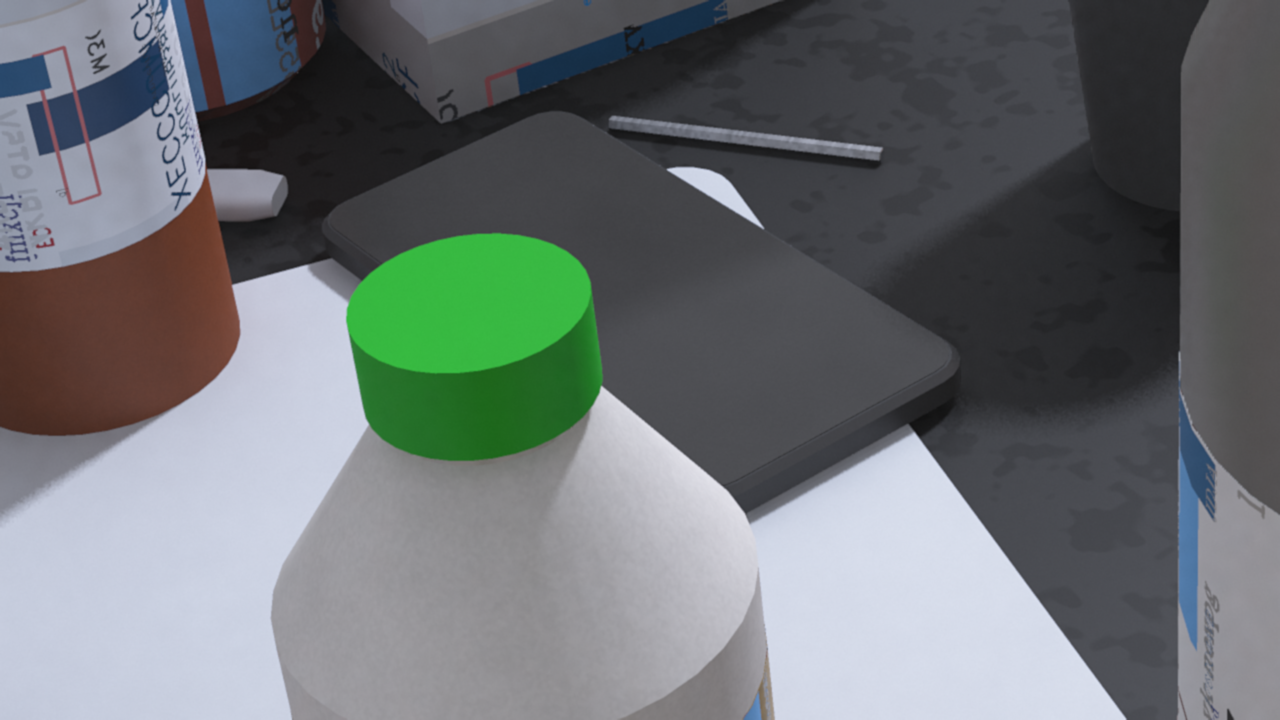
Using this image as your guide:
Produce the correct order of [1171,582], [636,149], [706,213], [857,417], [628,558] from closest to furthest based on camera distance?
[628,558]
[1171,582]
[857,417]
[706,213]
[636,149]

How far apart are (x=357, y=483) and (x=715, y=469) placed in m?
0.19

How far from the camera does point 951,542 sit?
0.54m

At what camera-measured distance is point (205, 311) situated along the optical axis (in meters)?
0.59

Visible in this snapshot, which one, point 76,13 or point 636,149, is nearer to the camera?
point 76,13

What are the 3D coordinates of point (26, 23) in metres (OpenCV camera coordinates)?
(-0.113, -0.062, 0.539)

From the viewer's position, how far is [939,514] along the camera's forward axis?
543mm

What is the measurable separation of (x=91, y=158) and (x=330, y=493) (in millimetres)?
202

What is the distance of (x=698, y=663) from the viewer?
14.30 inches

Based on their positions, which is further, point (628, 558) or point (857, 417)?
point (857, 417)

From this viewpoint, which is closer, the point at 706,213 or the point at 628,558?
the point at 628,558

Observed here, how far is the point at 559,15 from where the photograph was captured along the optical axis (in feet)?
2.24

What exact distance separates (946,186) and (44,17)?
0.665 ft

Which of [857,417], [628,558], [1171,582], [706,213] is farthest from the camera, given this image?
[706,213]

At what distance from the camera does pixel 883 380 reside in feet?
1.85

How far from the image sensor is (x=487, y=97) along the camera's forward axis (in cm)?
68.3

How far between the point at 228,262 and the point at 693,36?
0.13 metres

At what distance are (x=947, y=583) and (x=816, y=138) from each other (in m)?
0.16

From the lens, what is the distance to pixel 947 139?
653 mm

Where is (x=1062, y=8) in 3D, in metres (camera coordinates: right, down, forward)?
(0.100, -0.083, 0.696)

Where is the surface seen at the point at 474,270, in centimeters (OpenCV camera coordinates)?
(-2.0, -1.1, 36.2)

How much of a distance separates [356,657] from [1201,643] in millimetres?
104

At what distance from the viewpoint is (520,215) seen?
62.7cm
